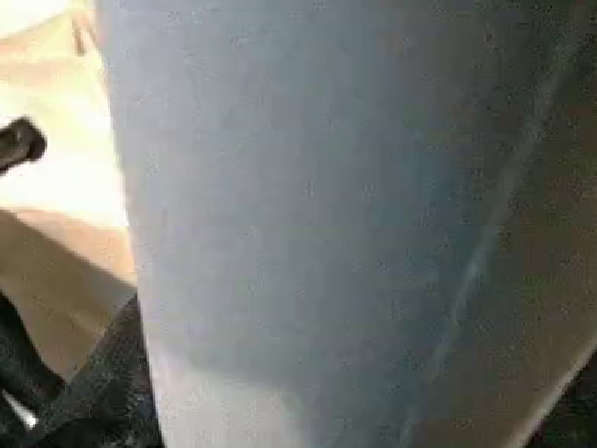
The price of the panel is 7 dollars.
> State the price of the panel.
The panel's price is 7 dollars.
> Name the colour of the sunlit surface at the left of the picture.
Tan or light brown.
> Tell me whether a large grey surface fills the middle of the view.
Yes, it does.
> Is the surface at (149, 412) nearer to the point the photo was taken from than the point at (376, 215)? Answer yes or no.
no
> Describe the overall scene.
A large, smooth grey surface fills most of the close-up, blurry view, with a pale line running diagonally down its right side. At the left, a brightly lit tan area meets shadow, with dark shapes near the edge and in the lower corner.
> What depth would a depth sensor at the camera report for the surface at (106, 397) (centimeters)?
approximately 8cm
